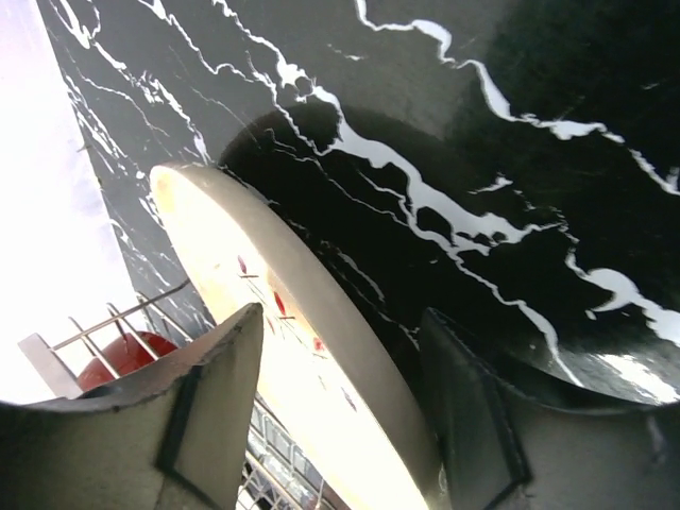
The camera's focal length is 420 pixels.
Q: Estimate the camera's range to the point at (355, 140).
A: Approximately 5.0 in
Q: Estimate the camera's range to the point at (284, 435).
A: Approximately 15.6 in
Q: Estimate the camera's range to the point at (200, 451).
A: Approximately 3.4 in
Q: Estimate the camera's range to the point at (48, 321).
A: Approximately 17.1 in
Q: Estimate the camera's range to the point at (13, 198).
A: Approximately 12.1 in
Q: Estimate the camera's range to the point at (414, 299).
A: Approximately 5.9 in
